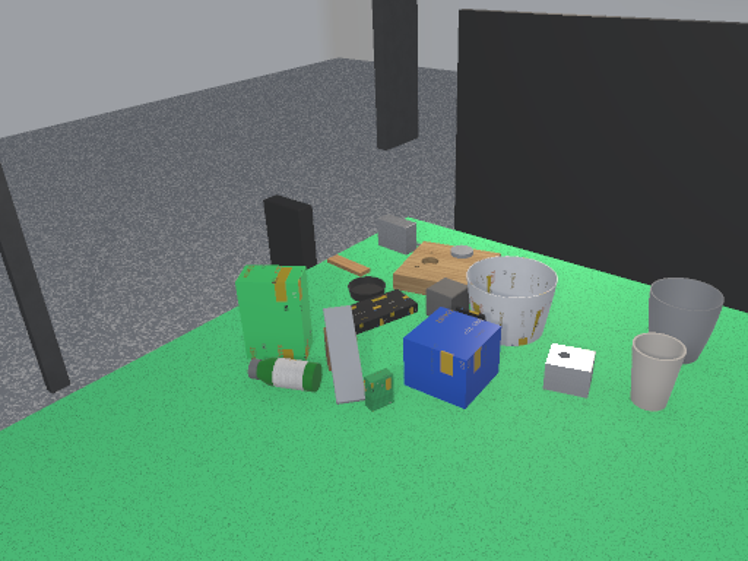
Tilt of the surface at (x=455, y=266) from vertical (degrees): 90
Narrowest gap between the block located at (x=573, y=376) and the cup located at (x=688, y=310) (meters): 0.11
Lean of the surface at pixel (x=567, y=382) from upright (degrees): 0
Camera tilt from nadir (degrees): 62
